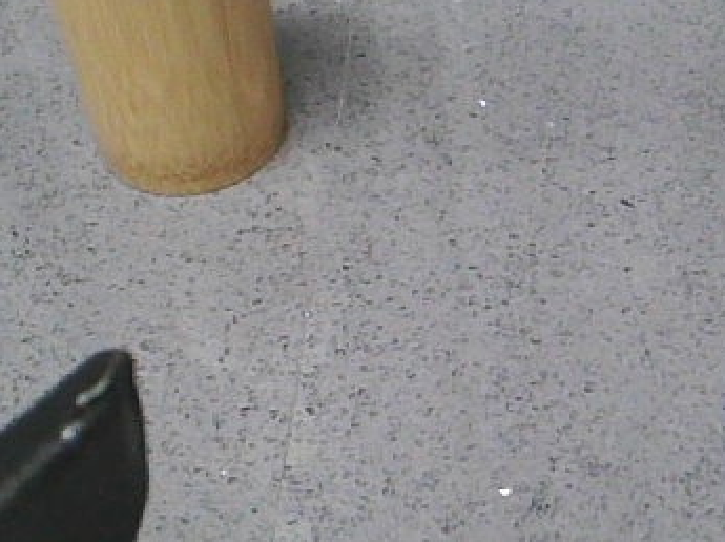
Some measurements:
The cup, left of the hand or right of it? Answer in a sentence. With respect to the fingers, the cup is located on the left.
How far ahead of the fingertips is the cup, measured along the gripper's pointing direction, in meters? Answer in a sentence. The cup lies ahead of the gripper tips, along the gripper axis, by 0.235 meters.
